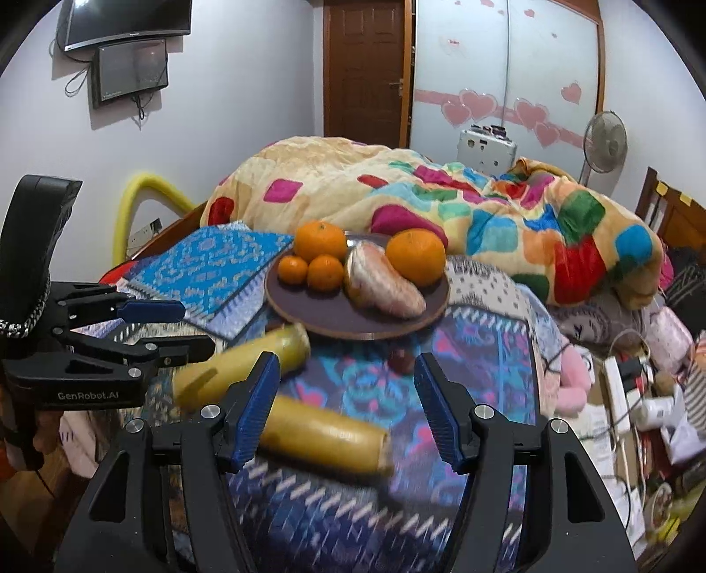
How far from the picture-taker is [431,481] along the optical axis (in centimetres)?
13.9

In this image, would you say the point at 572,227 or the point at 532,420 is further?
the point at 572,227

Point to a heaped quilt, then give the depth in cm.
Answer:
(441,194), 64.7 cm

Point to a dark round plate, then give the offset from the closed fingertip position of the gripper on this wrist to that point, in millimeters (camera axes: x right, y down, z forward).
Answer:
(435, 304), offset (85, -25, 123)

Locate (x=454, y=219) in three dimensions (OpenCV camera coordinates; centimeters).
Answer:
(22.9, -15.3, 52.7)

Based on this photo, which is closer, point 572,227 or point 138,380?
point 138,380

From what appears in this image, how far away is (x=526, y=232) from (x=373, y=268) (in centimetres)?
46.0

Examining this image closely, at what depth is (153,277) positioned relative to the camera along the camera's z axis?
31.7 centimetres

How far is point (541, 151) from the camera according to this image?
54.95 inches

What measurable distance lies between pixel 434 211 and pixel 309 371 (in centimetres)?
47.9

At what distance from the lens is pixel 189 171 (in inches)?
48.77

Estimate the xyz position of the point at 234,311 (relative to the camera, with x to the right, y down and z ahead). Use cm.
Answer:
(-11.5, 2.0, 26.9)

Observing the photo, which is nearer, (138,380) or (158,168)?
(138,380)

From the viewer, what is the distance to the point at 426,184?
2.642ft

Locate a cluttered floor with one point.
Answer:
(631, 397)

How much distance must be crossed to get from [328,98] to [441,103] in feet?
4.10

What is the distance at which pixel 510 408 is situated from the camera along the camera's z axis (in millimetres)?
176

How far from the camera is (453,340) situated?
0.24m

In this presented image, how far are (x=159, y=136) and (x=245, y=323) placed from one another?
4.429 ft

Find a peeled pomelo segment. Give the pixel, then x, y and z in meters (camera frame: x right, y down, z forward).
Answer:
(382, 287), at (0.032, -0.005, 0.235)

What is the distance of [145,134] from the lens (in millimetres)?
872
